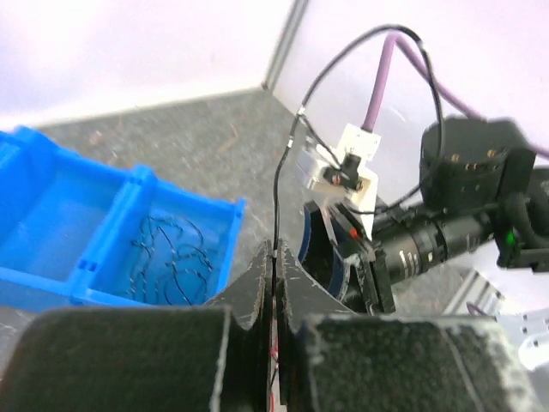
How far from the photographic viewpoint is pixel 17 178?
1.421 feet

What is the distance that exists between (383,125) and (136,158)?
548 mm

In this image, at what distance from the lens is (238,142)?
2.474 feet

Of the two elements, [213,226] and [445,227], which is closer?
[445,227]

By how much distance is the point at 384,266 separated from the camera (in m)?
0.248

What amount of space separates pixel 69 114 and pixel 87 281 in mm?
421

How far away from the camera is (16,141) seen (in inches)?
16.65

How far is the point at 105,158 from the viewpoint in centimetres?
59.5

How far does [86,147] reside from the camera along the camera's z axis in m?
0.595

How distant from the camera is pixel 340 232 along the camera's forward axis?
0.843 ft

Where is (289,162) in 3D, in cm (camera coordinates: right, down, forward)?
(2.2, -10.2, 77.6)

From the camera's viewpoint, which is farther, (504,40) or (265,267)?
(504,40)

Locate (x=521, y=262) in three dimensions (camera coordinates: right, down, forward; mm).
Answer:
(187, 43, 257)

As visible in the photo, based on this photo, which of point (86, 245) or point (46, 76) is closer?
point (86, 245)

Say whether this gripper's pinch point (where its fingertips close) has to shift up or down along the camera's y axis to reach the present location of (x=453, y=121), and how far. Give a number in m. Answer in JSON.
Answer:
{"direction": "up", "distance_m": 0.083}

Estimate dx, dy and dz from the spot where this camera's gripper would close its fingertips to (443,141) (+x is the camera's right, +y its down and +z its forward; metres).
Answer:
(0.117, -0.065, 0.085)

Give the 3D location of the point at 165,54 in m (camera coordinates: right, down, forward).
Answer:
(-0.236, -0.314, 0.688)

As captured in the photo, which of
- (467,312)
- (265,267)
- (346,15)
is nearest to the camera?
(265,267)

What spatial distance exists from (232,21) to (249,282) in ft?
2.573

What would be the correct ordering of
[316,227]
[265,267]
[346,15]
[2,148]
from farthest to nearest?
[346,15] → [2,148] → [316,227] → [265,267]

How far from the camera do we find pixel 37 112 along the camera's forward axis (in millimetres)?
593

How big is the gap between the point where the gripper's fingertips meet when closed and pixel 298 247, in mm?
483

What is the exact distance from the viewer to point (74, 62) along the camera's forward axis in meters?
0.578

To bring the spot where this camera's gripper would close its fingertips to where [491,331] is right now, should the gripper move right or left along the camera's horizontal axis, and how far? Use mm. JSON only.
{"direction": "right", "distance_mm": 23}

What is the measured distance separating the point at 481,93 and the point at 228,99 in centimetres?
55.9

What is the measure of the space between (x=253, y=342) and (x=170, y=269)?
1.614ft

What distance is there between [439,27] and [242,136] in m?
0.457
